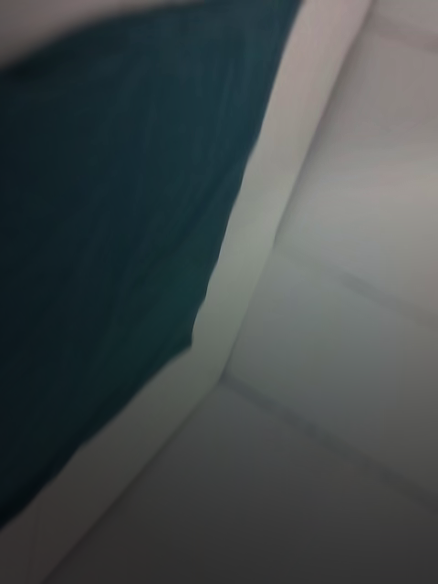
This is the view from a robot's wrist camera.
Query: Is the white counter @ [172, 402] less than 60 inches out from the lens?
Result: Yes.
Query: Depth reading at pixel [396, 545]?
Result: About 41.0 inches.
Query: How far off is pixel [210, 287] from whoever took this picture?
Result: About 32.8 inches.
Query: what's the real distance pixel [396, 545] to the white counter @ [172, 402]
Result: About 19.5 inches.
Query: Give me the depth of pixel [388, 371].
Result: About 41.7 inches.
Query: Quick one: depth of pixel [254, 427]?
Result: About 46.2 inches.
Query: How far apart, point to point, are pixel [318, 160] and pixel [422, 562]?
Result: About 29.5 inches.
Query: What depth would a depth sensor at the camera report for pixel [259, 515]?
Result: About 40.8 inches.
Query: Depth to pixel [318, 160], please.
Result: About 36.5 inches.
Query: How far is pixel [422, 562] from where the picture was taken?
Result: About 40.3 inches.
